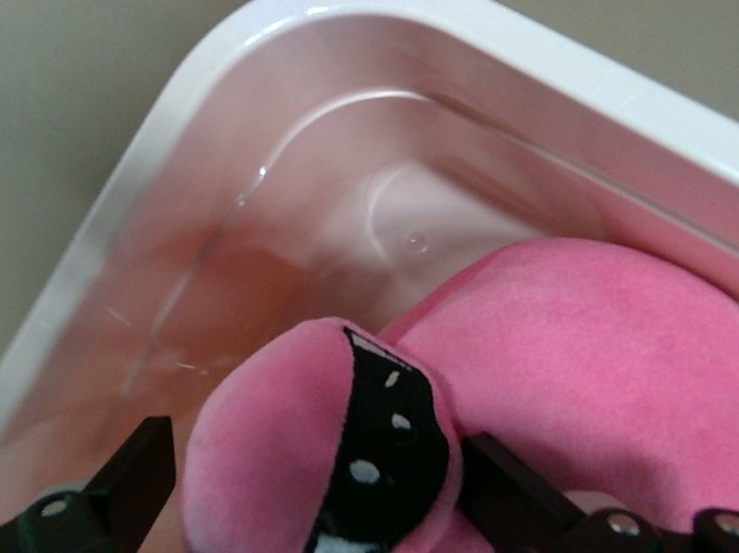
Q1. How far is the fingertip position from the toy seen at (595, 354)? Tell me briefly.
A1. Around 8.4 centimetres, I'd say.

